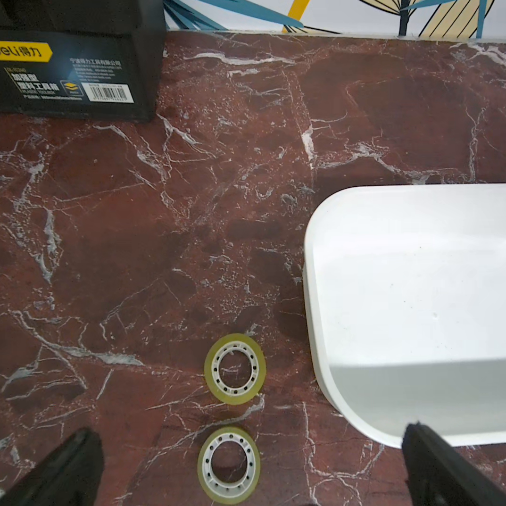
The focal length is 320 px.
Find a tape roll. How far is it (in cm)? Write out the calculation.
Location: (235, 395)
Opposite edges: (211, 391), (259, 346)
Size in pixels = √((259 - 211)² + (391 - 346)²) = 66 px
Actual size ≈ 4.6 cm
Depth = focal length × actual size / size in pixels = 320 × 4.6 / 66 = 22.3 cm
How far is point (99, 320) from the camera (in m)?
0.259
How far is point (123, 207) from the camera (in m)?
0.298
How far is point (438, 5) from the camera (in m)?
0.410
